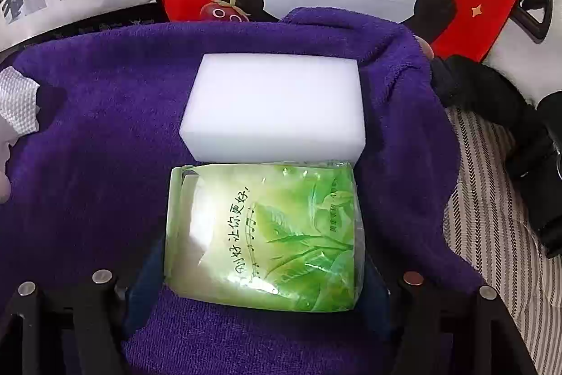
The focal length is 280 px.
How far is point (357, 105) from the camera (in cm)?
11.6
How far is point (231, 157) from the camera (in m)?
0.128
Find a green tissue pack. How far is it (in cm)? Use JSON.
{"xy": [260, 236], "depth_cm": 9.5}
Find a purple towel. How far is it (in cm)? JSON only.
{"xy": [89, 179], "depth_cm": 14.5}
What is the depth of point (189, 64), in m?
0.162
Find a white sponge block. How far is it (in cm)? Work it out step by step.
Location: (253, 107)
Opposite edges: (186, 107), (362, 109)
Size in the image = sqrt((362 - 186)^2 + (109 - 107)^2) = 176 px
True size ≈ 7.9 cm
Depth = focal length * true size / size in the image = 280 * 7.9 / 176 = 12.6 cm
